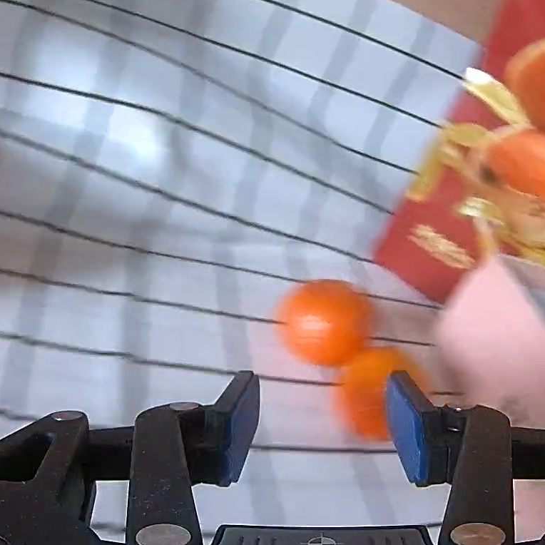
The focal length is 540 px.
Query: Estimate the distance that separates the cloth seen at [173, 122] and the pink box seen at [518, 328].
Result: 206 mm
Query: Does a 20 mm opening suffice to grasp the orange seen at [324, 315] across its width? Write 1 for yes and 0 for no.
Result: 0
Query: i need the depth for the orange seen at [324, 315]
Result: 239 mm
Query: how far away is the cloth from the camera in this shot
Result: 267 mm
